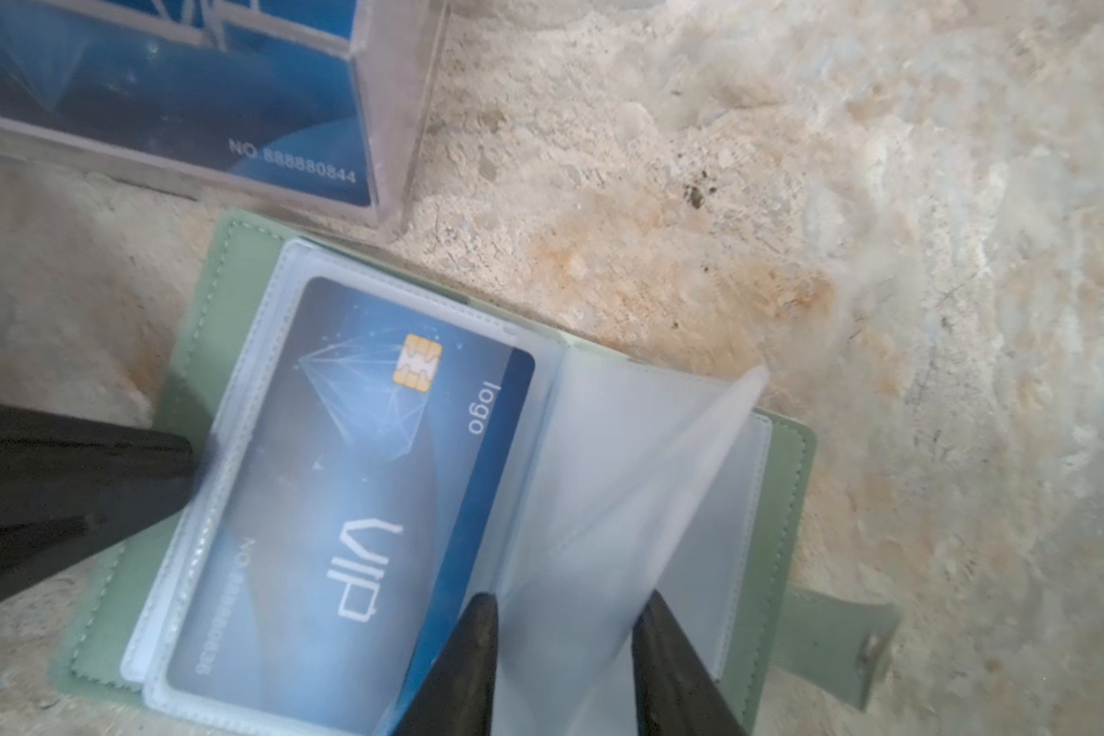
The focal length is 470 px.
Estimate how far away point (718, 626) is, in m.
0.120
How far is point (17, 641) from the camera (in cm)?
10.2
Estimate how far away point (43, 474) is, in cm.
7.5
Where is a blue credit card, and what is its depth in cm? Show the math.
Pixel: (329, 592)
Edge pixels: (236, 478), (473, 563)
Apparent span = √((473 - 236)² + (563 - 478)²) = 252 px
Physical span ≈ 5.5 cm
Depth = focal length · physical span / apparent span = 470 · 5.5 / 252 = 10.3 cm
